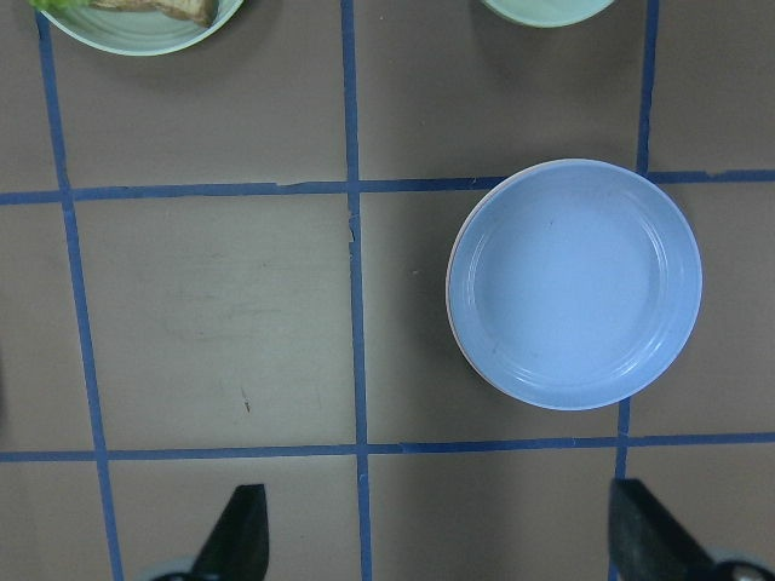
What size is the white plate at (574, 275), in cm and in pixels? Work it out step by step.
Real span: about 20.9 cm
Edge pixels: (447, 285), (700, 285)
Span in pixels = 700 - 447 = 253 px
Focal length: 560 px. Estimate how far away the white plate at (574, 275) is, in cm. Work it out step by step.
Distance from the camera = focal length * real span / span in pixels = 560 * 20.9 / 253 = 46.3 cm
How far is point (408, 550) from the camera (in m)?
0.55
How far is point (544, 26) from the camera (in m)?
0.42
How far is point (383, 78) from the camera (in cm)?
45.7
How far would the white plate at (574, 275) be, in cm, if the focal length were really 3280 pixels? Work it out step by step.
Distance from the camera = focal length * real span / span in pixels = 3280 * 20.9 / 253 = 271.0 cm
